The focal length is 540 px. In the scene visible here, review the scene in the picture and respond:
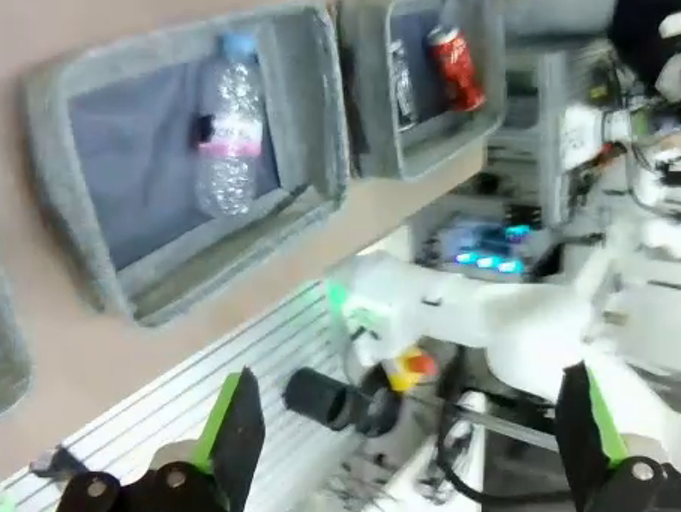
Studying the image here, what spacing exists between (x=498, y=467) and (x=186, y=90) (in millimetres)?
3085

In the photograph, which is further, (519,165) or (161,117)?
(519,165)

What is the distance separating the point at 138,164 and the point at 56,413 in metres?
0.237

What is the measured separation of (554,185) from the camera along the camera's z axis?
1.771m

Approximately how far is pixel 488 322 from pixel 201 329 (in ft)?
1.475

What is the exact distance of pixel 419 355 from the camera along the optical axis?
3.461 feet

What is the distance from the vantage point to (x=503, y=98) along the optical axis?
31.47 inches

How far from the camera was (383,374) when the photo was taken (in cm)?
107.7

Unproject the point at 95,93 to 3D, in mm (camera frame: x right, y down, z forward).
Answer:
(-205, -132, 406)

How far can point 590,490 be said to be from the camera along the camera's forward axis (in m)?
0.100

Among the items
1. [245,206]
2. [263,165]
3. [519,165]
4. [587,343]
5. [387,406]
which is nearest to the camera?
[245,206]

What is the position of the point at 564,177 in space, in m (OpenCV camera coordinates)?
(0.787, -0.274, 1.788)

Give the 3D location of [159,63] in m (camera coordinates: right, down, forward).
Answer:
(-0.162, -0.168, 0.443)

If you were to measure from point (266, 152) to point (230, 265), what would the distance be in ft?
0.469

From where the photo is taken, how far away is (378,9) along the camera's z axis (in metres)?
0.544

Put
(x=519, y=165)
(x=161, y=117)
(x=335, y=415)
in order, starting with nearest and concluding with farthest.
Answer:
1. (x=161, y=117)
2. (x=335, y=415)
3. (x=519, y=165)

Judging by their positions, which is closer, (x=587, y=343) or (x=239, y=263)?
(x=239, y=263)

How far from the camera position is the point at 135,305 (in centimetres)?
44.6

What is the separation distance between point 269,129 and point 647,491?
0.525 meters

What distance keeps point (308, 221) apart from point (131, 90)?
0.217m

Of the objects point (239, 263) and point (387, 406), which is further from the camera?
point (387, 406)

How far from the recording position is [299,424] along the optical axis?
935 millimetres

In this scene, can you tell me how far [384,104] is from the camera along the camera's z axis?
1.949 ft
